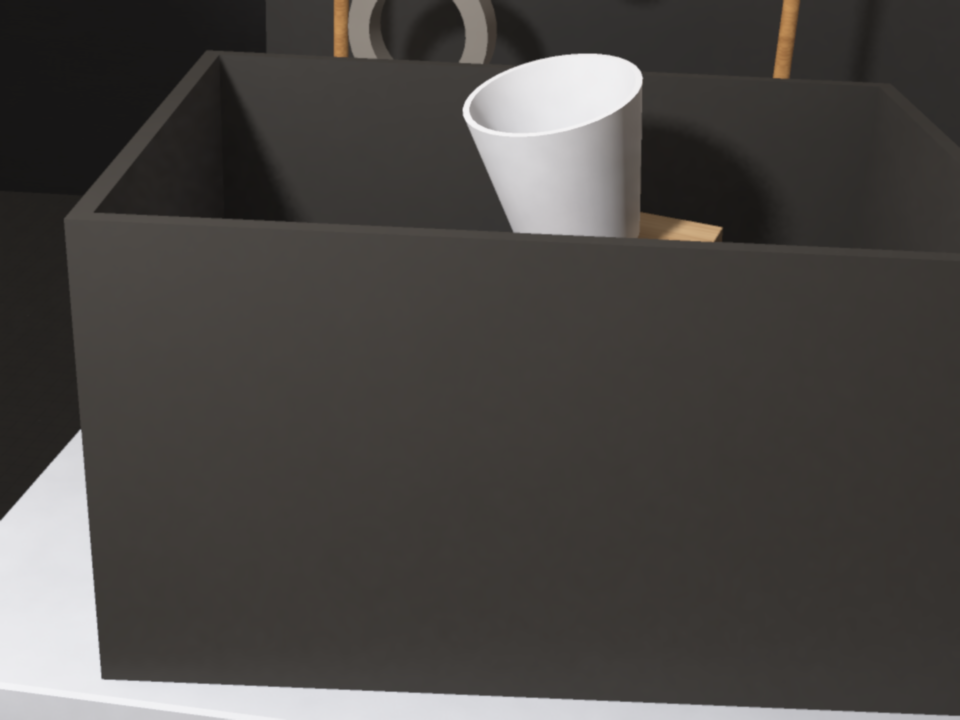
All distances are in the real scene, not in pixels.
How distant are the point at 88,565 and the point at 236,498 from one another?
16.3 centimetres

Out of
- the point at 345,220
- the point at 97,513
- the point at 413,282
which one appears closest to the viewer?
the point at 413,282

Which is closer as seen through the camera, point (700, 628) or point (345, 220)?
point (700, 628)

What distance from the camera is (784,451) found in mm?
584

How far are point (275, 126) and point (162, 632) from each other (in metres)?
0.328

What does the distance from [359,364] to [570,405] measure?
0.088 metres

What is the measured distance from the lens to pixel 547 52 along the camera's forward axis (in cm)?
117.5

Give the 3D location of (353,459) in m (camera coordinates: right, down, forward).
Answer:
(-0.053, 0.042, 0.587)

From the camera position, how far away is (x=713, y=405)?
576 mm

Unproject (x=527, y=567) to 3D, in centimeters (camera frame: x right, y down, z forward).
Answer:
(2.1, 9.0, 60.9)

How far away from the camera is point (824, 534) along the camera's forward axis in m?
0.601

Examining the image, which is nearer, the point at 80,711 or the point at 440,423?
the point at 440,423

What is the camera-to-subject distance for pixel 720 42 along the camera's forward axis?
3.778 feet

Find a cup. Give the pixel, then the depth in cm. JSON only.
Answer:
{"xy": [569, 161], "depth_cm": 66.5}

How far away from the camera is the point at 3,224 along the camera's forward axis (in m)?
3.875

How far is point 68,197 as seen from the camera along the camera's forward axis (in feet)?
13.478

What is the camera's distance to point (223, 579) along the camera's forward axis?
613 mm

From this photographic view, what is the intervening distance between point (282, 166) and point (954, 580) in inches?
17.64
